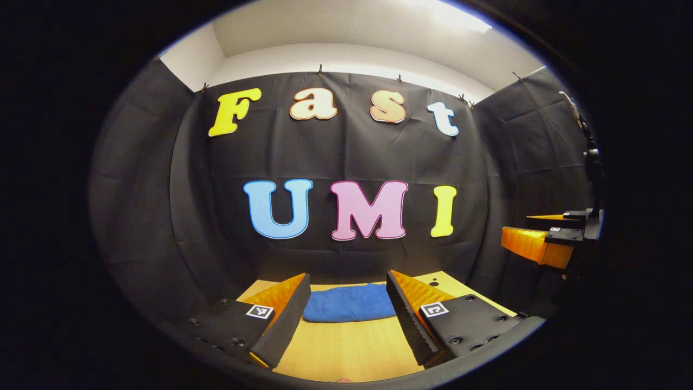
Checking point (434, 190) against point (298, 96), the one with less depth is point (298, 96).
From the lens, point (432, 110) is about sixty-four centimetres away.
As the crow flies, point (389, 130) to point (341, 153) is twenty-two centimetres.
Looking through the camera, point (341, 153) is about sixty-one centimetres away.
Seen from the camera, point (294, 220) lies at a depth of sixty-one centimetres.
